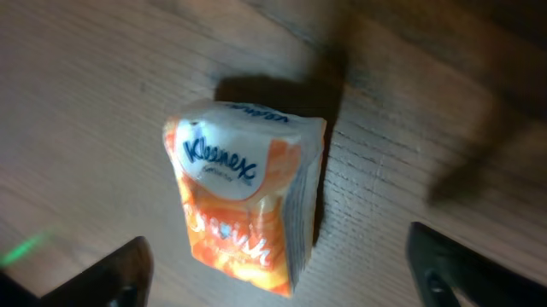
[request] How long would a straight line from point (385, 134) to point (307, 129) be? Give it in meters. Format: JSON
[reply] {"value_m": 0.032}
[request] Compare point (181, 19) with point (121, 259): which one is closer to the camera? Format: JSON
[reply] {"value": "point (121, 259)"}
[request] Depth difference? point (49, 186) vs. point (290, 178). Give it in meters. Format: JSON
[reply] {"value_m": 0.117}
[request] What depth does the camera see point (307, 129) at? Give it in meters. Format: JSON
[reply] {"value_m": 0.096}
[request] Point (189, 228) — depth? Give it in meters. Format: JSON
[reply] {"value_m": 0.116}
